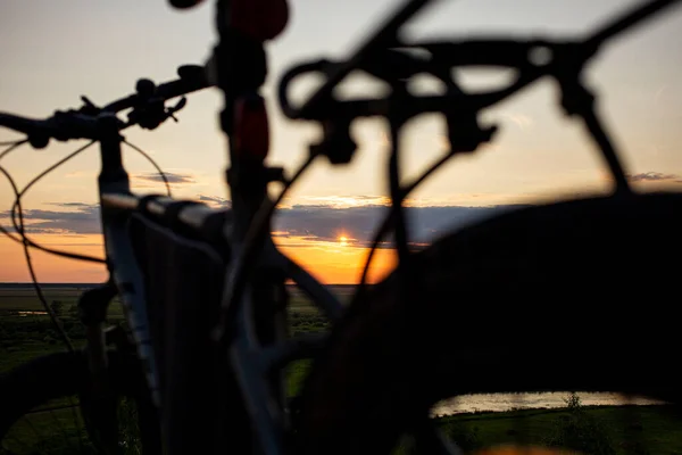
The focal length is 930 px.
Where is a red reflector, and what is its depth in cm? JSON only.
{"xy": [251, 127], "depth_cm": 80.2}
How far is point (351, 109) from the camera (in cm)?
66.1
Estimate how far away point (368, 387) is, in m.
0.62
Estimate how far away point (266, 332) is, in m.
0.86
